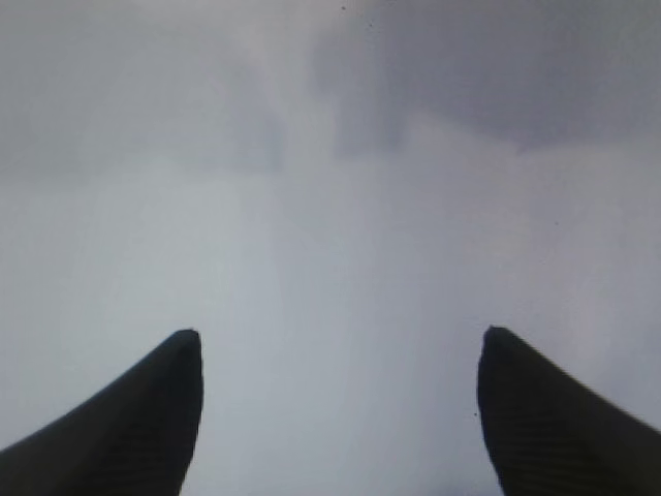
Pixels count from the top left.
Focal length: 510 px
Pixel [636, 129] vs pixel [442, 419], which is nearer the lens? pixel [636, 129]
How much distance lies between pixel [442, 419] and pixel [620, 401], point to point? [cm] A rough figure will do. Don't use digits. nine centimetres
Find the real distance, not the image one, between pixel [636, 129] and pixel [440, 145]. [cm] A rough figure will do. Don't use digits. nine centimetres
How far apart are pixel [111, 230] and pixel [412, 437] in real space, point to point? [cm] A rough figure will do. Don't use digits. eighteen centimetres
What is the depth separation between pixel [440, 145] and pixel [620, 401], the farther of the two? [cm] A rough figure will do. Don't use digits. four centimetres
